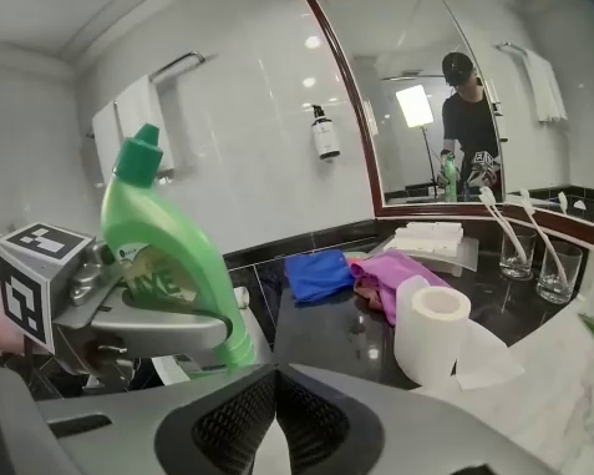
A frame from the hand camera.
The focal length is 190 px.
Prompt: From where this photo was taken, how far away is point 127,183 (centimetres)?
Response: 10.0 centimetres

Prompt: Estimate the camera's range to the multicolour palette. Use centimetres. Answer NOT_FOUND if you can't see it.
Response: NOT_FOUND

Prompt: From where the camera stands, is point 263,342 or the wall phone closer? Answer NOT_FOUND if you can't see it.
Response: NOT_FOUND

